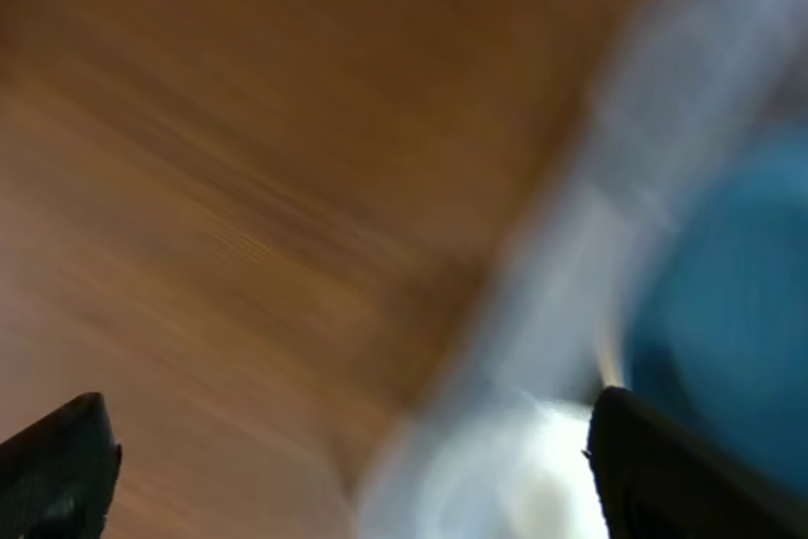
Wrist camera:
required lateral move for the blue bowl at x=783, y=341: right
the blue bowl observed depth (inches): 13
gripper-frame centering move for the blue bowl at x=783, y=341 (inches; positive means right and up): (10, -6)
